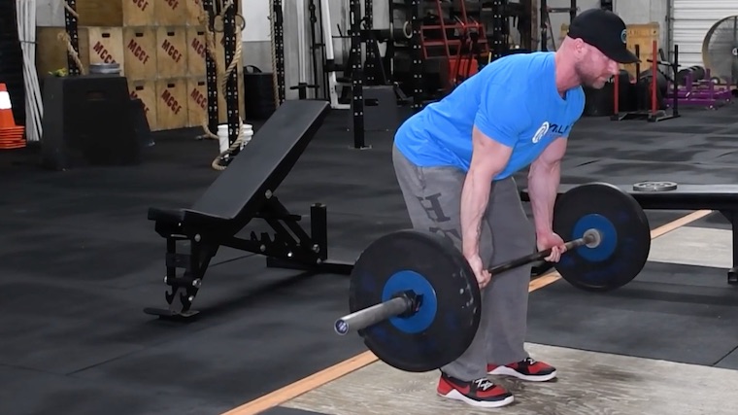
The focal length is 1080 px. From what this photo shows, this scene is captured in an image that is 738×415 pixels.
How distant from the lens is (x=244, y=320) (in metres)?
3.86

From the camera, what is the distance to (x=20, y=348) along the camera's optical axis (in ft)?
11.7

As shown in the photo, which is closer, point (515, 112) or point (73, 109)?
point (515, 112)

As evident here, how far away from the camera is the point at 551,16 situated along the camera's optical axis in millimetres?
14438

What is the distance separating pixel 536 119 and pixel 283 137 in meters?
1.93

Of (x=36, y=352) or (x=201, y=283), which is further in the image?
(x=201, y=283)

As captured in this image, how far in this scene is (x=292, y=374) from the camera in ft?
10.6

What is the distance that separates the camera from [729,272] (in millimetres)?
4203

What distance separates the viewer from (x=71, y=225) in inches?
226

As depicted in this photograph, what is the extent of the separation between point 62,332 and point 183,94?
7187mm

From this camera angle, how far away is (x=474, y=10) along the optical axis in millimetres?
12969

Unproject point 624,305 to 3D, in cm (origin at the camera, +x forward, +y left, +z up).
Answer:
(390, -93, -36)

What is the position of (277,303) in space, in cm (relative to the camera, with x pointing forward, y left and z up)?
(408, 35, -36)

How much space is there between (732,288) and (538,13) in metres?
10.5

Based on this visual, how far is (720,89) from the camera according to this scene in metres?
12.0

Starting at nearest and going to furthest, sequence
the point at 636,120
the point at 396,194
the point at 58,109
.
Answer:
the point at 396,194, the point at 58,109, the point at 636,120

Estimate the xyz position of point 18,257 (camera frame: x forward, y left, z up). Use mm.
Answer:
(4992, 1624, -230)

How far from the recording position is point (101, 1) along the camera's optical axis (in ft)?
32.5

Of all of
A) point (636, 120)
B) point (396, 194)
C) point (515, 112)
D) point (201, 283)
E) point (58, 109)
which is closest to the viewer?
point (515, 112)

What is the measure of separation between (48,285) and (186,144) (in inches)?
202

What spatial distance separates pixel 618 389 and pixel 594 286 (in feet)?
1.20

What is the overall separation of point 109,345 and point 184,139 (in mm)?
6405

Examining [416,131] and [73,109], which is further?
[73,109]
